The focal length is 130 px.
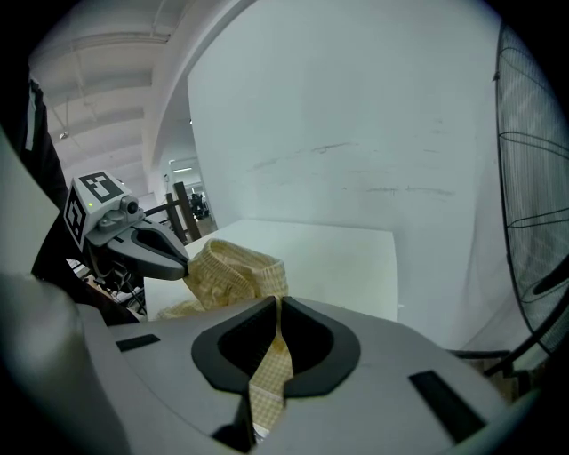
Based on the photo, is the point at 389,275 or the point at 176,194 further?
the point at 176,194

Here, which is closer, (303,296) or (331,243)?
(303,296)

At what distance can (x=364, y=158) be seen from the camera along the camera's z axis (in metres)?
0.368

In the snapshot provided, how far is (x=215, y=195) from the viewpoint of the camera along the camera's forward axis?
3.182ft

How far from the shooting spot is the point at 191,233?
1974 mm

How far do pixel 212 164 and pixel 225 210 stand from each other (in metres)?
0.352

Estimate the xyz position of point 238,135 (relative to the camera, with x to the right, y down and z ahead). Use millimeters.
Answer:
(-237, -507, 622)

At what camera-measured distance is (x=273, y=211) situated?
26.85 inches

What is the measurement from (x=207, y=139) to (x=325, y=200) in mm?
933

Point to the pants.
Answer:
(266, 373)

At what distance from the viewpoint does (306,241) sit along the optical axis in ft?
1.456

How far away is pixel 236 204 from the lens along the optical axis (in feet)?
2.772

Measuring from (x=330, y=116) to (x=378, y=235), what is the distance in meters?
0.433

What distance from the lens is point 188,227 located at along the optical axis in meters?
1.918

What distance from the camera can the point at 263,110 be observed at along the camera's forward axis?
48.6 cm

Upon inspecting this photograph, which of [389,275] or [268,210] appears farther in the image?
[268,210]

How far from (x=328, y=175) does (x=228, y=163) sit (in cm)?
61.3

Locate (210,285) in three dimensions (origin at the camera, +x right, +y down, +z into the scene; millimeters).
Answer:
(-86, 68, 142)
